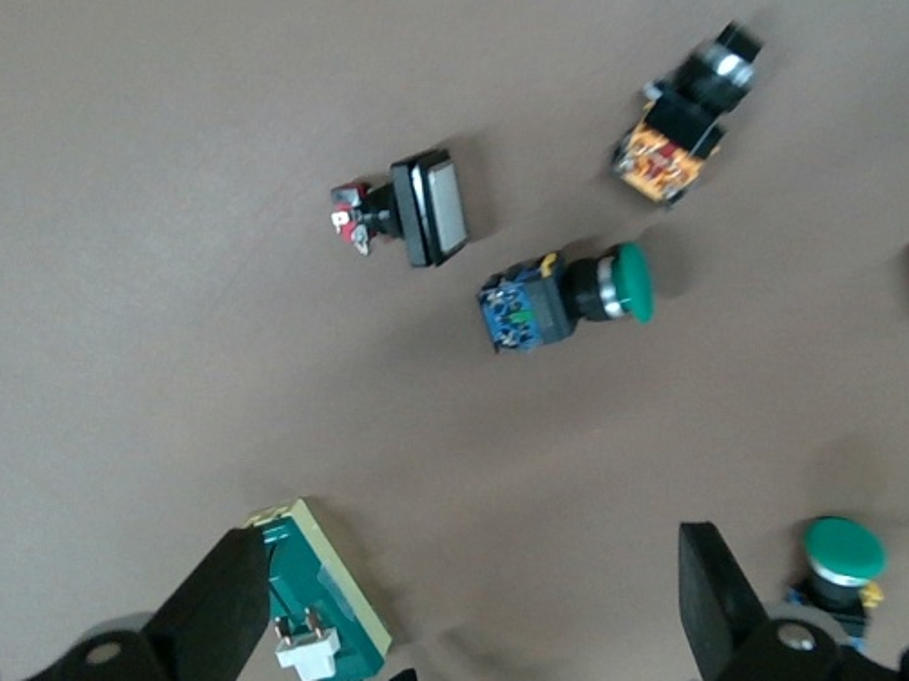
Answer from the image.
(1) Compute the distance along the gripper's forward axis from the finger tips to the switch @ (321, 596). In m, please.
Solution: 0.238 m forward.
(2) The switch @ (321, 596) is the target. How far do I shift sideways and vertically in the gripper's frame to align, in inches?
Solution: It's 4.2 in left and 6.2 in down.
